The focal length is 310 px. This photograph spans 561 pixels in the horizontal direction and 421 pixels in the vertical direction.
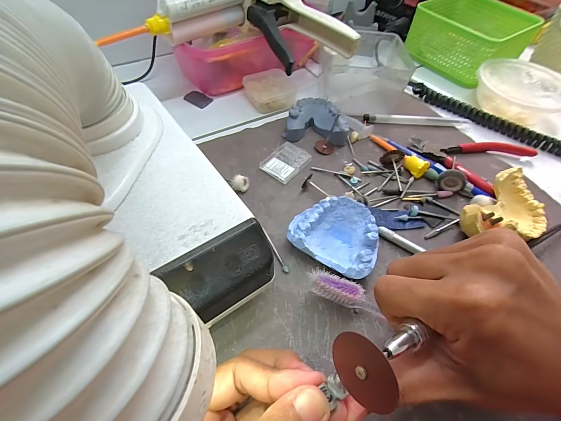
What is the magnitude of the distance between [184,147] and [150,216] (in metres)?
0.065

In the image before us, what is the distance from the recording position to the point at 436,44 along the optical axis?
425mm

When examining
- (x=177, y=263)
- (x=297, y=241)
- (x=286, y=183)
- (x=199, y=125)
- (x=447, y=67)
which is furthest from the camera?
(x=447, y=67)

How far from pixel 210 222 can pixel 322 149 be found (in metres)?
0.181

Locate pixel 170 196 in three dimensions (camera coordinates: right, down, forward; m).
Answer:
(-0.070, -0.009, 0.196)

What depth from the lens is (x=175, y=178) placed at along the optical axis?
0.205 m

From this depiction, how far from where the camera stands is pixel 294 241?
237 millimetres

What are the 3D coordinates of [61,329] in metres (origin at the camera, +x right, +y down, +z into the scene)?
(-0.042, 0.023, 0.058)

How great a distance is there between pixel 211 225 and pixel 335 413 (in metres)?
0.115

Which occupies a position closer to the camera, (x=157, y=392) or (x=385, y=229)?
(x=157, y=392)

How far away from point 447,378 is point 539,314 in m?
0.049

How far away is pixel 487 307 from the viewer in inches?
4.89

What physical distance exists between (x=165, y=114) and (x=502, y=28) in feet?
1.710

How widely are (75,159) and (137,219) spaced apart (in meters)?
0.114

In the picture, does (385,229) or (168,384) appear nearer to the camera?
(168,384)

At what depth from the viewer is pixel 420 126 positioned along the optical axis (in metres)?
0.365

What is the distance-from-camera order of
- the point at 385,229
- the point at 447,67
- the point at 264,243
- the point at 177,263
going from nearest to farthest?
the point at 177,263 → the point at 264,243 → the point at 385,229 → the point at 447,67

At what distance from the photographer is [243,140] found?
1.094ft

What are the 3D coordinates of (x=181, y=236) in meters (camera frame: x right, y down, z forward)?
(-0.058, 0.015, 0.179)

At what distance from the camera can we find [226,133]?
0.339 m

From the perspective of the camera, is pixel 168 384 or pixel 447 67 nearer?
pixel 168 384

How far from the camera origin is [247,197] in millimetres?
283

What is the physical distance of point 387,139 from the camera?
335mm
